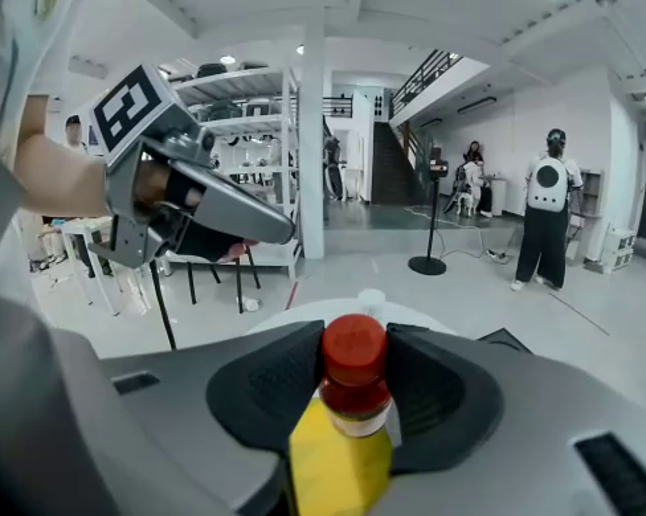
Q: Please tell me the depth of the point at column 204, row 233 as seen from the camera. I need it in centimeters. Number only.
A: 17.6
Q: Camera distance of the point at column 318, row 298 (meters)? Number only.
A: 1.725
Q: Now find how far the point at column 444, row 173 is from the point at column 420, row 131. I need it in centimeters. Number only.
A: 528.3
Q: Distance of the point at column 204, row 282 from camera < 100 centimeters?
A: No
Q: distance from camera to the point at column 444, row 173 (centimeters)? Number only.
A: 149.4
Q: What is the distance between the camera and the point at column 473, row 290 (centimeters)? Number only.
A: 157.5
